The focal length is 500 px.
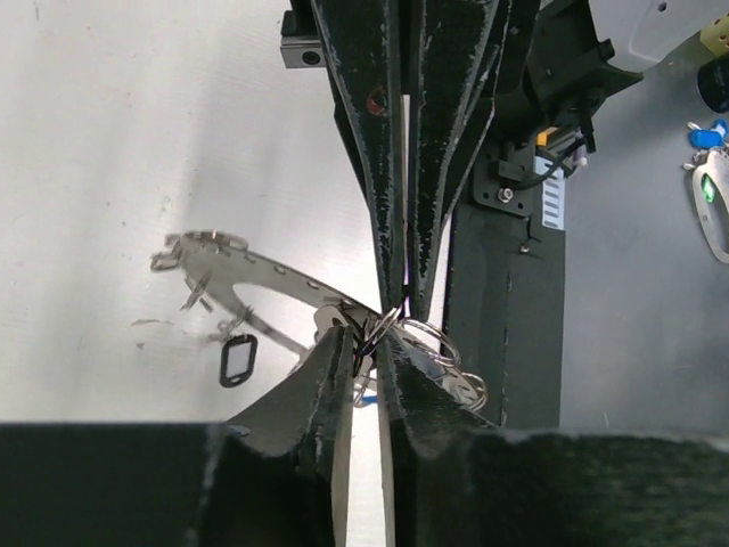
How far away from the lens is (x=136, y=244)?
0.35 metres

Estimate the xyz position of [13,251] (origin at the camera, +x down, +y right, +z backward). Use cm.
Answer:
(-1.4, -22.7, -31.9)

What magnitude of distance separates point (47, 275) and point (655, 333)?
1.844ft

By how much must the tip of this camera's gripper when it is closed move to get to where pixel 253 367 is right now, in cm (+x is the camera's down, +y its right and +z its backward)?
(4.9, -8.1, -21.3)

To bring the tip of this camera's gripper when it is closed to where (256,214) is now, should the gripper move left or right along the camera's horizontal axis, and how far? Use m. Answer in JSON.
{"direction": "left", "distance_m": 0.083}

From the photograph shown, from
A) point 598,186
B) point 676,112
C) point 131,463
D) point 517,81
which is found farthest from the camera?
point 676,112

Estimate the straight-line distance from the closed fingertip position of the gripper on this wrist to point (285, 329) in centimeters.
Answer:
23.5

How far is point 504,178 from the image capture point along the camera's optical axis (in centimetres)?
46.3

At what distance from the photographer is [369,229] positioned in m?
0.42

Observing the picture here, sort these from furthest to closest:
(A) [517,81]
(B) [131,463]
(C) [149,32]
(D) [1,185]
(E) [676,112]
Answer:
(E) [676,112] > (C) [149,32] > (D) [1,185] > (A) [517,81] > (B) [131,463]

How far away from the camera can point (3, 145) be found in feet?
1.07

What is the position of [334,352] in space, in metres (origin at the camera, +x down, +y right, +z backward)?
(0.019, -0.007, -0.116)

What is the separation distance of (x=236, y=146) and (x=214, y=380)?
0.583ft

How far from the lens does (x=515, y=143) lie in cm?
47.6

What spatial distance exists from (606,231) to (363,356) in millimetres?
472

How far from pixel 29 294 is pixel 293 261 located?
17.7 cm

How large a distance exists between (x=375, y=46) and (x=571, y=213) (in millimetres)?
451

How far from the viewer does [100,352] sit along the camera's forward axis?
328 millimetres

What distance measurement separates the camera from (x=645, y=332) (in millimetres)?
519

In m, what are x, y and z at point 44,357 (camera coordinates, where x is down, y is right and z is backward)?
(0.054, -0.205, -0.316)

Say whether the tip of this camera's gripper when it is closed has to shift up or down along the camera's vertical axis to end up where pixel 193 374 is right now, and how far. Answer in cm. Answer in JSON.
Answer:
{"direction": "down", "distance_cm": 5.1}

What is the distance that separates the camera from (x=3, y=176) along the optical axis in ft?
1.06

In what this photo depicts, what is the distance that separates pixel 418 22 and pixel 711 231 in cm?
62.9

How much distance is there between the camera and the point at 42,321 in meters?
0.32

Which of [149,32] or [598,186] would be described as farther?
[598,186]

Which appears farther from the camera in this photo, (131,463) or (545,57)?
(545,57)

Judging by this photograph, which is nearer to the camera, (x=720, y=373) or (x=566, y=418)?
(x=566, y=418)
